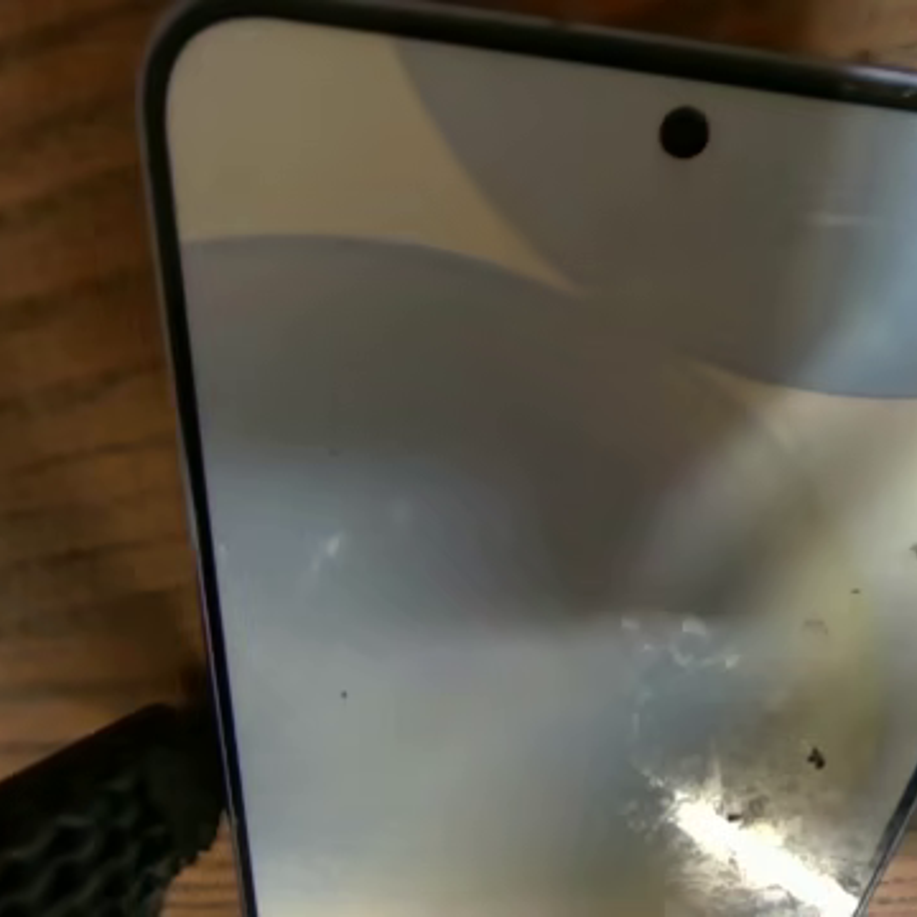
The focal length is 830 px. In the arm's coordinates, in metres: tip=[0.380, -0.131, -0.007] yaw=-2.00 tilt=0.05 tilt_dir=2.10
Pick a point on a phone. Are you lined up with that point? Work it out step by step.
Phone: pixel (666, 319)
Where the gripper would land: (577, 752)
Error right in the image ≈ 0.006 m
Error up in the image ≈ 0.053 m
Image right, in the arm's axes = (cos(yaw), sin(yaw)) = (cos(-2.00), sin(-2.00)) = (-0.416, -0.909)
Image up, in the arm's axes = (-sin(yaw), cos(yaw)) = (0.909, -0.416)
Move = error right · image right + error up · image up = 0.006 · (-0.416, -0.909) + 0.053 · (0.909, -0.416) = (0.046, -0.028) m
Target = tip + move = (0.380, -0.131) + (0.046, -0.028) = (0.426, -0.159) m
Distance to move = √(0.046² + (-0.028)²) = 0.054 m
Lined up (within 0.02 m)? 0.054 ≥ 0.02, so no
